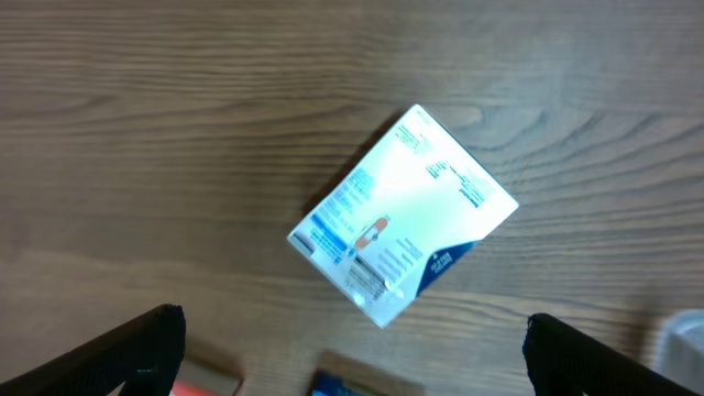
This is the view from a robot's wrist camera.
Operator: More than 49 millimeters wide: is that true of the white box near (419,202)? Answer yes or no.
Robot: Yes
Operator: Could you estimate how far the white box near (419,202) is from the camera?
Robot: Around 201 millimeters
